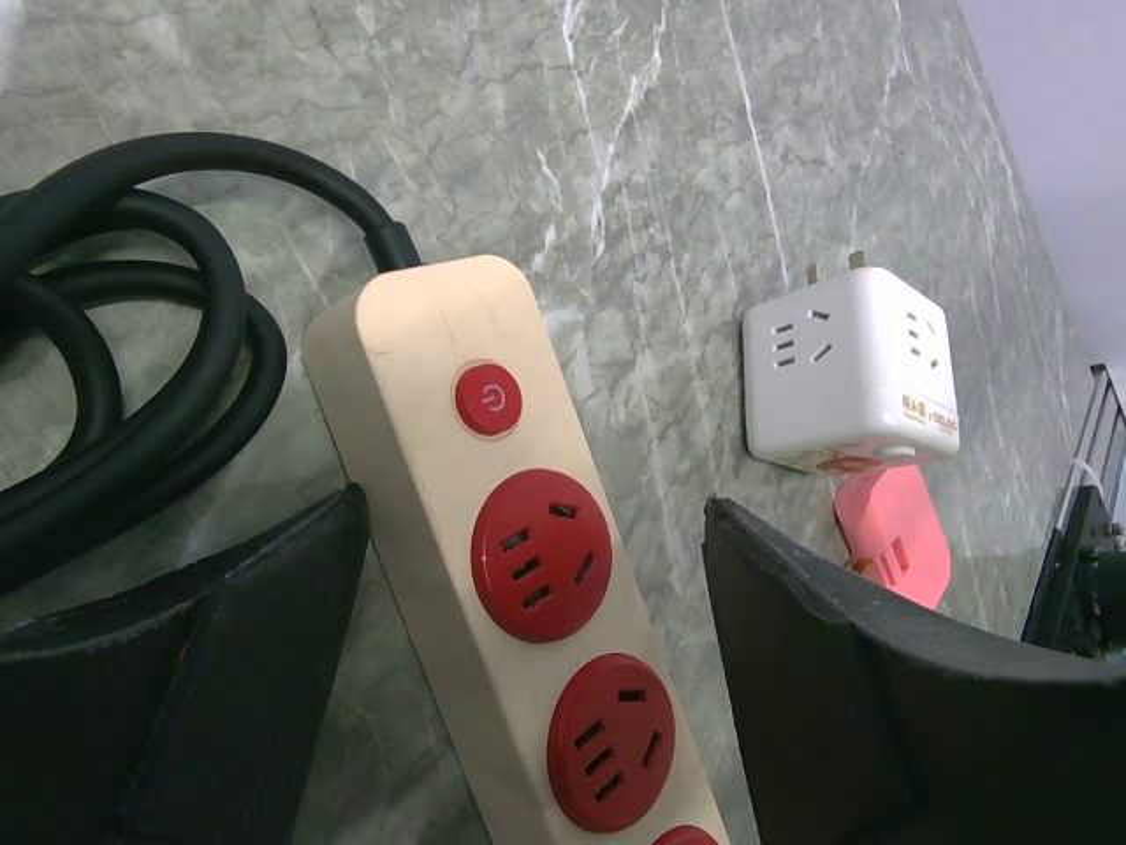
Query: If the white cube adapter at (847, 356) and the power strip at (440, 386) were slid sideways until both sat on one line of sight from the camera, which would block the view of the other, the white cube adapter or the power strip?
Result: the power strip
Query: Which half, bottom or top, does the white cube adapter occupy after the frame is given a three-quarter turn anticlockwise?
Result: bottom
Query: Which direction should the power strip be pushed, toward the camera or away from the camera, so it ends up the same distance from the lens as the white cube adapter?
Result: away from the camera
Query: If a cover slid in from the right edge of the image, would the white cube adapter be hidden before or after the power strip?
Result: before
